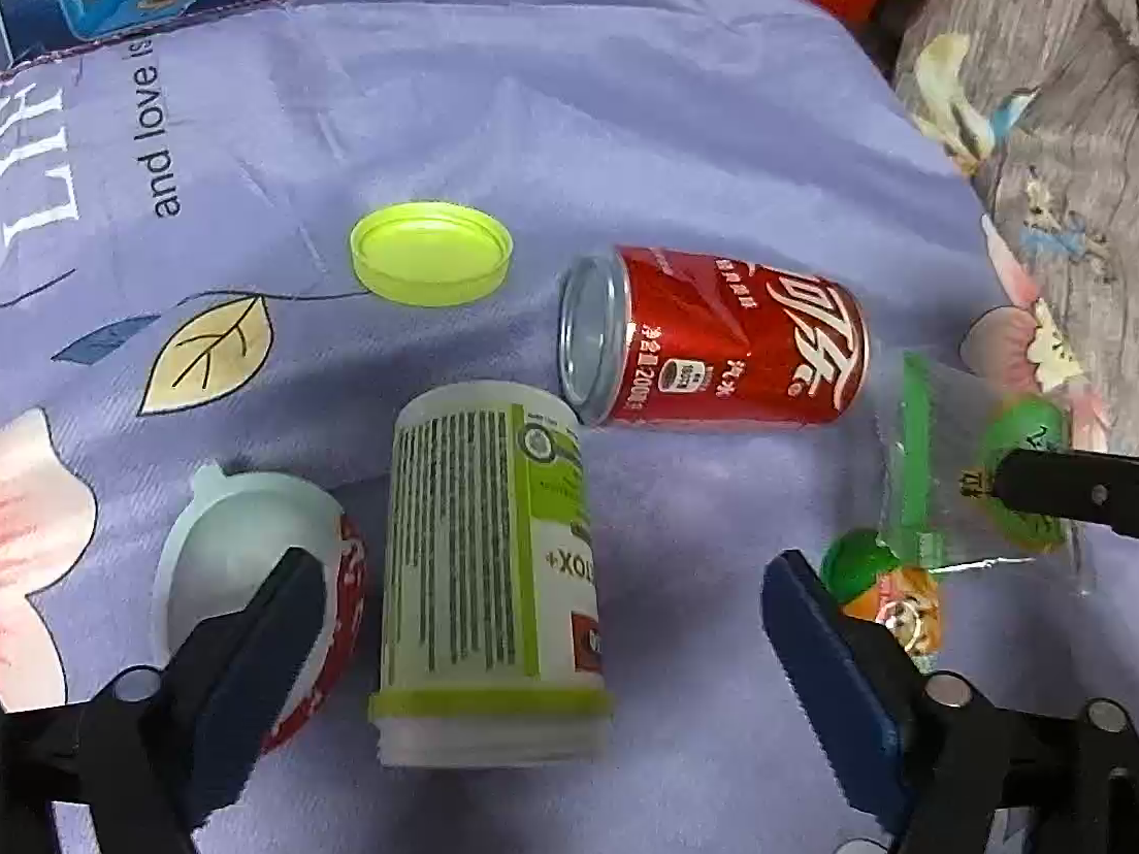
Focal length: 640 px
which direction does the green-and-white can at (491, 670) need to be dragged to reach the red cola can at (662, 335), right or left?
Right

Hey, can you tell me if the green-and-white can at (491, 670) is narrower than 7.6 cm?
Yes

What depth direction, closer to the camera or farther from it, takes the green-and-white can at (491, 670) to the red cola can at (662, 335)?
Farther

